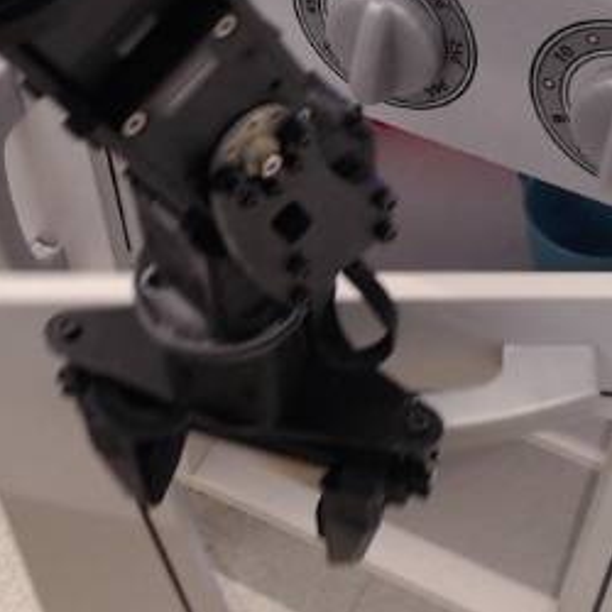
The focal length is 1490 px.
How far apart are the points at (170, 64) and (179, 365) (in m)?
0.121
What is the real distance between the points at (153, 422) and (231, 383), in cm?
5.9
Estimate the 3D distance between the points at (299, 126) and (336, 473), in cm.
12.8
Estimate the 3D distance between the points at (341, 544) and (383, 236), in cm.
10.9
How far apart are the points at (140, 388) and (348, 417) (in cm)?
5.2
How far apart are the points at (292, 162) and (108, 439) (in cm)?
13.8
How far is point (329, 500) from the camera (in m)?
0.372
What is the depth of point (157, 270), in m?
0.329
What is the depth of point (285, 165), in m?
0.277
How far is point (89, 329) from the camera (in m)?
0.376
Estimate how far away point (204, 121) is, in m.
0.256
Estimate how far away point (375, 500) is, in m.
0.366
